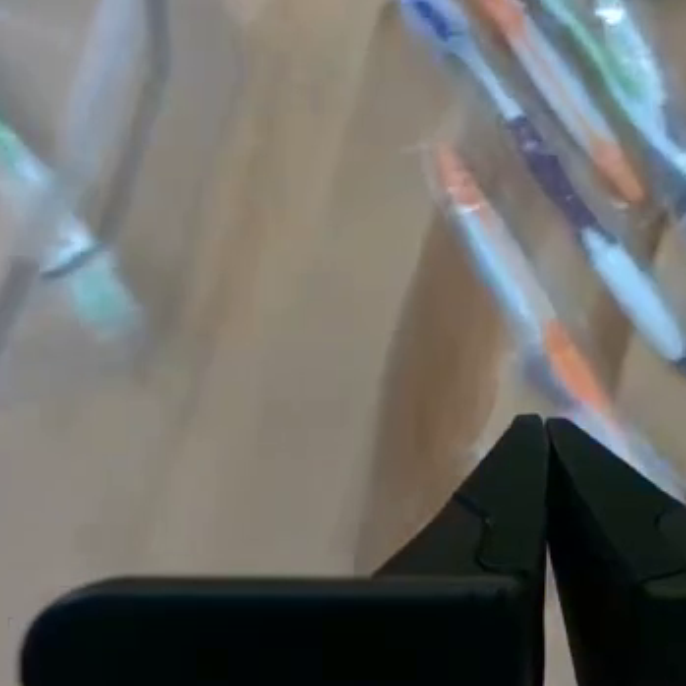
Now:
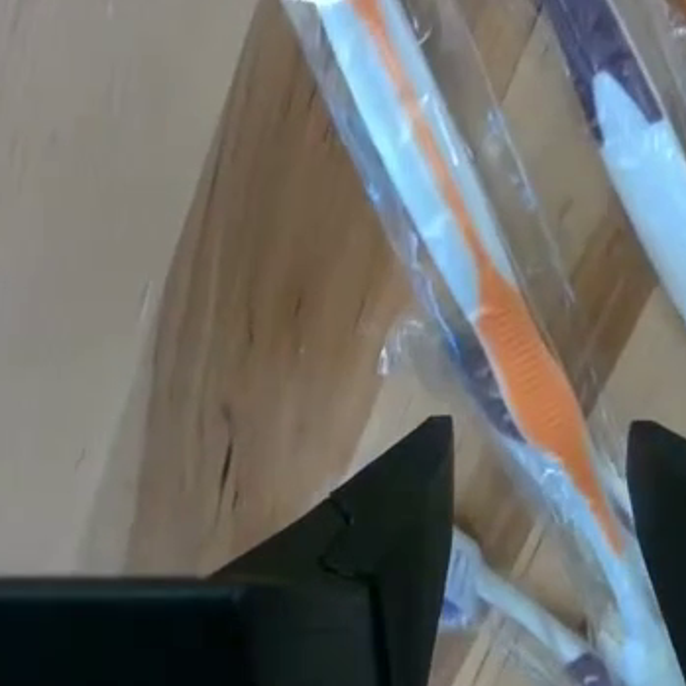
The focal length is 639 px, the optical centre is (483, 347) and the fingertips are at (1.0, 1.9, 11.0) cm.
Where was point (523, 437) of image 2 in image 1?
[581, 406]
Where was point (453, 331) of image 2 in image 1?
[533, 352]
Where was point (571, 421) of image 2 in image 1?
[603, 401]
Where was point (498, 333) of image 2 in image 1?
[556, 351]
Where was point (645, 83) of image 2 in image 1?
[607, 229]
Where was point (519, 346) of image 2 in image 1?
[568, 357]
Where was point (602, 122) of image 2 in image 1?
[588, 248]
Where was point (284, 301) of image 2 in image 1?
[448, 350]
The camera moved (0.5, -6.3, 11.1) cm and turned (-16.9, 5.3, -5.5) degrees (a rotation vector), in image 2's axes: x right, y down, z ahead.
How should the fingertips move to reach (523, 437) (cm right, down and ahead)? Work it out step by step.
In image 1: (581, 406)
Lens distortion: small
Corrected for the turn = (581, 406) rotated by (16.9, -5.3, 5.5) degrees = (525, 222)
Shift in y = 222 - 437 = -215 px
Pixels from centre = 222 - 347 = -125 px
Depth = (focal length * move down - pixels from centre * move ahead) / shift = (639 * (-6.3) - (-125) * 11.1) / (-215) = (-4025.7 - (-1387.5)) / (-215) = -2638.2 / (-215) = 12.3 cm
Right of the camera = (x - centre x) * depth / focal length = (523 - 483) * 12.3 / 639 = 0.8 cm
Down from the camera = (y - centre y) * depth / focal length = (437 - 347) * 12.3 / 639 = 1.7 cm
From the fingertips = (right, down, depth) - fingertips = (0.8, 1.7, 12.3) - (1.0, 1.9, 11.0) = (-0.2, -0.2, 1.3) cm
Would the fingertips close on that exact spot? maybe
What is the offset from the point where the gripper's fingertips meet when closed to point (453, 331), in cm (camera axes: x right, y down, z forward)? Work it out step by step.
In image 1: (533, 352)
Lens distortion: small
Corrected for the turn = (533, 352) rotated by (16.9, -5.3, 5.5) degrees = (483, 161)
Shift in y = 161 - 331 = -170 px
Pixels from centre = 161 - 347 = -186 px
Depth = (focal length * move down - pixels from centre * move ahead) / shift = (639 * (-6.3) - (-186) * 11.1) / (-170) = (-4025.7 - (-2064.6)) / (-170) = -1961.1 / (-170) = 11.5 cm
Right of the camera = (x - centre x) * depth / focal length = (453 - 483) * 11.5 / 639 = -0.5 cm
Down from the camera = (y - centre y) * depth / focal length = (331 - 347) * 11.5 / 639 = -0.3 cm
From the fingertips = (right, down, depth) - fingertips = (-0.5, -0.3, 11.5) - (1.0, 1.9, 11.0) = (-1.5, -2.2, 0.5) cm
Would the fingertips close on that exact spot? no
